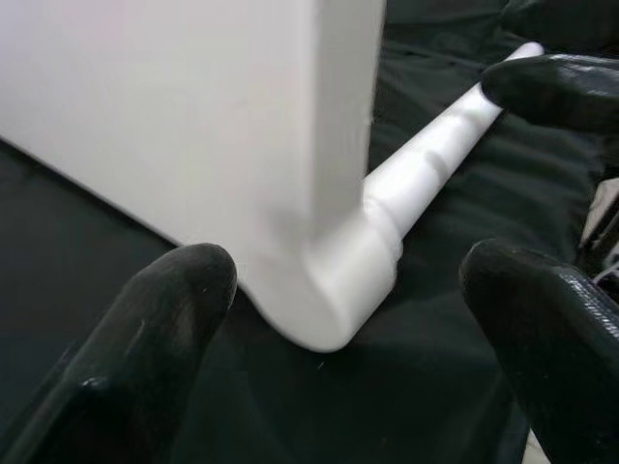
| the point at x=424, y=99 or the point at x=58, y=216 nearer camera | point at x=58, y=216 |
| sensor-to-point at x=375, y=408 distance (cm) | 14.7 |
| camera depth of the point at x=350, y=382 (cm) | 15.5 |
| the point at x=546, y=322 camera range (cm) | 6.8 |
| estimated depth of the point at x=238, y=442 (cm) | 13.9 |
